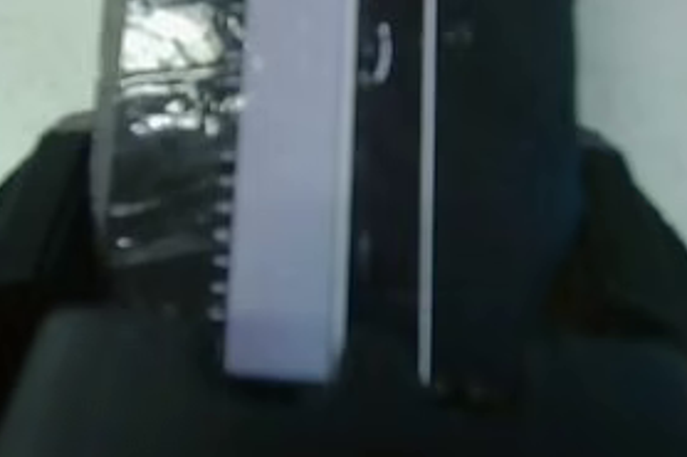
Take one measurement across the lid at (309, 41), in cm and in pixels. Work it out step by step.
True size ≈ 1.4 cm
Edges: (245, 39), (353, 44)
Size in the image = sqrt((353 - 245)^2 + (44 - 39)^2) = 108 px
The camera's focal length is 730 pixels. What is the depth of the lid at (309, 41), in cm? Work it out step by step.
Depth = focal length * true size / size in the image = 730 * 1.4 / 108 = 9.5 cm
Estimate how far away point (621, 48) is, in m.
0.140
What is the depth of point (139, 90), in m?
0.095
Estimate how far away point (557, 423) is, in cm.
5.4
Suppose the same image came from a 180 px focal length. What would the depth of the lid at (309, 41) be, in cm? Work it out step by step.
Depth = focal length * true size / size in the image = 180 * 1.4 / 108 = 2.3 cm
